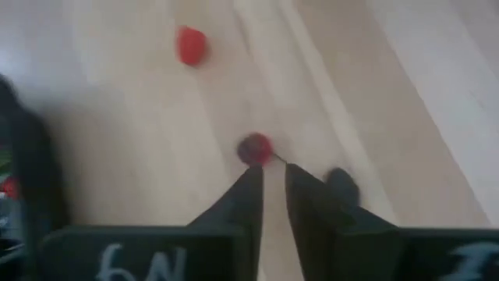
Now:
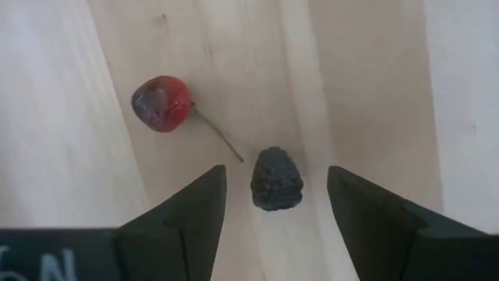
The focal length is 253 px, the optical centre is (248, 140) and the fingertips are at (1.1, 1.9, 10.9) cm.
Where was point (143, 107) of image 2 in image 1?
[244, 151]
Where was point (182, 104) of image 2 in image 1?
[265, 147]
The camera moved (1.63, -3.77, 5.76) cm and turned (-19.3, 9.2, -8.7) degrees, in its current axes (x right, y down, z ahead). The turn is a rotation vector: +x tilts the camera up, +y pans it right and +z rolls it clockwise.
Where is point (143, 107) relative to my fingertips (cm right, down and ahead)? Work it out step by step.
Match in image 1: (244, 151)
Lens distortion: small
Corrected for the turn = (244, 151) rotated by (19.3, -9.2, 8.7) degrees = (207, 59)
Parallax in x = 207 - 143 = 64 px
Pixels from centre = 207 - 248 = -41 px
Depth = (focal length × move right - pixels from centre × move ahead) / parallax = (253 × 1.63 - (-41) × 5.76) / 64 = (412.39 - (-236.16)) / 64 = 648.55 / 64 = 10.1 cm
Right of the camera = (x - centre x) × depth / focal length = (143 - 248) × 10.1 / 253 = -4.2 cm
Down from the camera = (y - centre y) × depth / focal length = (107 - 140) × 10.1 / 253 = -1.3 cm
From the fingertips = (right, down, depth) - fingertips = (-4.2, -1.3, 10.1) - (1.1, 1.9, 10.9) = (-5.3, -3.2, -0.8) cm
Between the fingers? no
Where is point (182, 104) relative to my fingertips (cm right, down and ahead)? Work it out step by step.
Match in image 1: (265, 147)
Lens distortion: small
Corrected for the turn = (265, 147) rotated by (19.3, -9.2, 8.7) degrees = (229, 59)
Parallax in x = 229 - 182 = 47 px
Pixels from centre = 229 - 248 = -19 px
Depth = (focal length × move right - pixels from centre × move ahead) / parallax = (253 × 1.63 - (-19) × 5.76) / 47 = (412.39 - (-109.44)) / 47 = 521.83 / 47 = 11.1 cm
Right of the camera = (x - centre x) × depth / focal length = (182 - 248) × 11.1 / 253 = -2.9 cm
Down from the camera = (y - centre y) × depth / focal length = (104 - 140) × 11.1 / 253 = -1.6 cm
From the fingertips = (right, down, depth) - fingertips = (-2.9, -1.6, 11.1) - (1.1, 1.9, 10.9) = (-4.0, -3.5, 0.2) cm
Between the fingers? no
